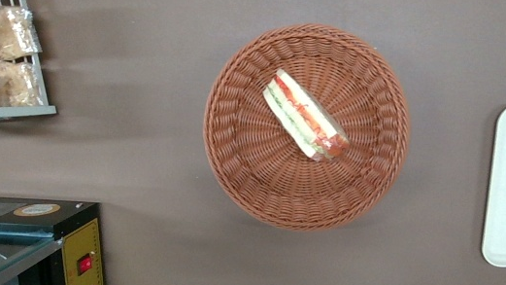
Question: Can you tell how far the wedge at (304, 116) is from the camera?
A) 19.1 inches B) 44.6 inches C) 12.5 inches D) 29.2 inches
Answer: A)

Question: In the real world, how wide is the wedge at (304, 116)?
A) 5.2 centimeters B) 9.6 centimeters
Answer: A)

